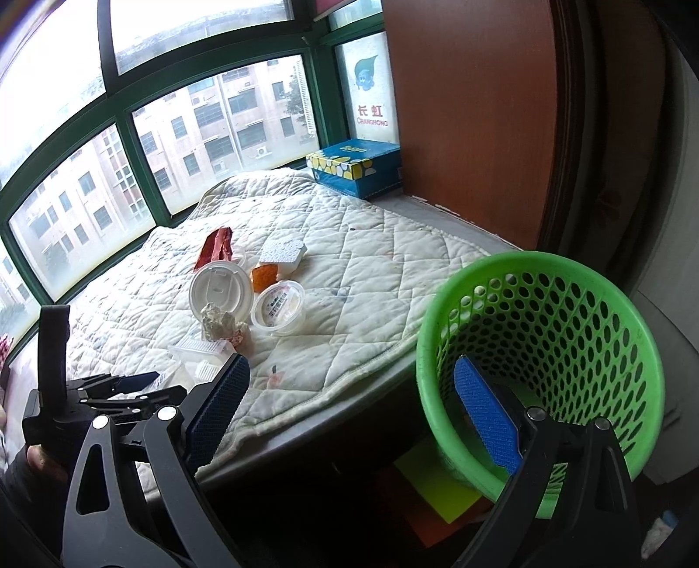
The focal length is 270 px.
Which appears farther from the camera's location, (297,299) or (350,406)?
(297,299)

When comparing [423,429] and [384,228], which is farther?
[384,228]

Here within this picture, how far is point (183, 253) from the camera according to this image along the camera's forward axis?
52.1 centimetres

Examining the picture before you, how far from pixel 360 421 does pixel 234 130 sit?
32.80 inches

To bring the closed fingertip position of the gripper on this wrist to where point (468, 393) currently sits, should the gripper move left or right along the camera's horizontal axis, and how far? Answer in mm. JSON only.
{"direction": "right", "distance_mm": 46}

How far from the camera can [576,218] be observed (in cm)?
46.3

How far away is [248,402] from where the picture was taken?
0.777 feet

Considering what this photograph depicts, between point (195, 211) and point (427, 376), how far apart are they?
29.90 inches

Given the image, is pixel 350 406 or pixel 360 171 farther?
pixel 360 171

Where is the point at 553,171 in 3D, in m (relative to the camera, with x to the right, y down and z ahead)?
(0.246, -0.136, 0.240)

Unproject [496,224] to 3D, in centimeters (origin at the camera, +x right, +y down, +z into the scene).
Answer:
(22.3, -9.0, 36.8)

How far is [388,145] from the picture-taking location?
54.2 cm

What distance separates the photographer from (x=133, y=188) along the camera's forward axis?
0.573 meters

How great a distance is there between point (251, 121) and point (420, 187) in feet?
1.929

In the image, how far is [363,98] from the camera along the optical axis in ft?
3.063

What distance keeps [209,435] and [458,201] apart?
454 millimetres

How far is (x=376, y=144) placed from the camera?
569 millimetres

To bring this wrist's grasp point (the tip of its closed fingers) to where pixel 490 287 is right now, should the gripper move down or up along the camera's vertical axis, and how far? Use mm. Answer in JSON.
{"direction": "up", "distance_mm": 31}

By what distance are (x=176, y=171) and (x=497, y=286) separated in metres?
0.855

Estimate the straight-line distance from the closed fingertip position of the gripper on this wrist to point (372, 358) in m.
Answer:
0.138

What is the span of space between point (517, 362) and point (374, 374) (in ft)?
0.815

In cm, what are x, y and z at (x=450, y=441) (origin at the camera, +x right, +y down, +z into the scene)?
(6.2, 10.0, 14.0)

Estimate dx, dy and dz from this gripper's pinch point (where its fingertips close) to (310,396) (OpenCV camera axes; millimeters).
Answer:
(-41, 73, 111)

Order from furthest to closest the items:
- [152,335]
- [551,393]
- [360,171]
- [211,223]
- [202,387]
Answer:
[211,223], [360,171], [152,335], [551,393], [202,387]

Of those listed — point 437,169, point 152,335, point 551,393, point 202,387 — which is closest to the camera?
point 202,387

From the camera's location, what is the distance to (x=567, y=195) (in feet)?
0.870

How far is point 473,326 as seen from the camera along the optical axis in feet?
0.961
